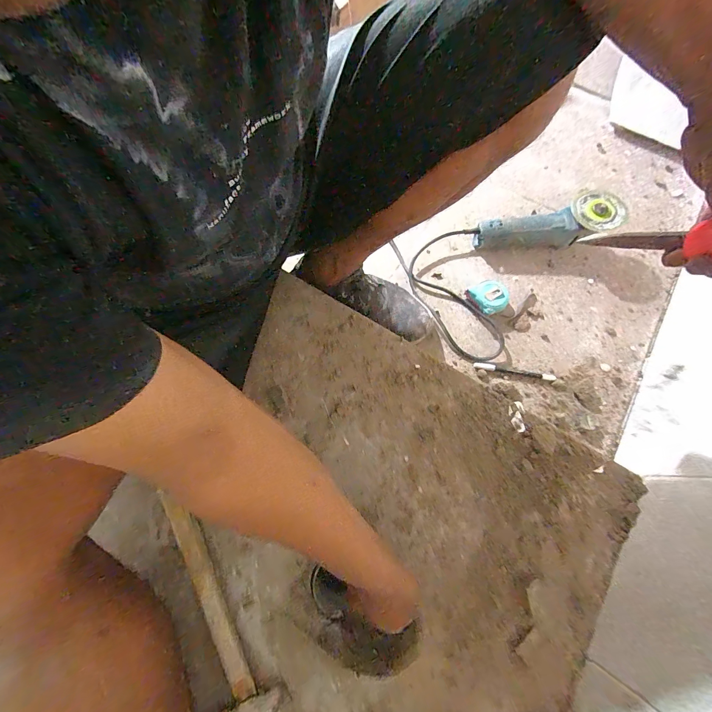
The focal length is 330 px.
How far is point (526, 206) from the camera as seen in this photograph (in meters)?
0.753

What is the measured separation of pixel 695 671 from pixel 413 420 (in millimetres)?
364

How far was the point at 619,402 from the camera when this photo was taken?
23.39 inches

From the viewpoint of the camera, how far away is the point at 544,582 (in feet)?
1.418

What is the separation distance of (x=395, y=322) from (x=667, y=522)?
0.466m

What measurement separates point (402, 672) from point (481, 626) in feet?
0.367

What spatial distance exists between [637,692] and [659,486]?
0.238m

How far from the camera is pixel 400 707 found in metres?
0.392

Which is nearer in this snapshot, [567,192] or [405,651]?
[405,651]

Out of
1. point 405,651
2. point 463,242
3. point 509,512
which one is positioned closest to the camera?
point 405,651

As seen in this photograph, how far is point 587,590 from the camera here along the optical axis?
1.420 ft

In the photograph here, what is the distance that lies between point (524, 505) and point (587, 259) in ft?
1.746

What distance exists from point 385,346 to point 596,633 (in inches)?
18.23

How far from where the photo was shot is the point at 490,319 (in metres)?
0.640

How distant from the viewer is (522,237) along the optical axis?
676 millimetres

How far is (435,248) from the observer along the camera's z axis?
71.4 cm

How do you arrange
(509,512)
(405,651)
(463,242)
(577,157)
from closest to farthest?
(405,651)
(509,512)
(463,242)
(577,157)

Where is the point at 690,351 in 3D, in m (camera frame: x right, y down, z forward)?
(0.629, -0.009, 0.618)

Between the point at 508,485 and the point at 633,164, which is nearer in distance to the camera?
the point at 508,485

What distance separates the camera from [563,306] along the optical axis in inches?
26.00

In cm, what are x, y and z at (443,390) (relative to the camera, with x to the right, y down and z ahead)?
(13.8, 5.4, 51.9)

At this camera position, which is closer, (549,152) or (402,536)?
(402,536)

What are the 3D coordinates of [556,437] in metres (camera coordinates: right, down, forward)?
(0.301, 0.123, 0.495)
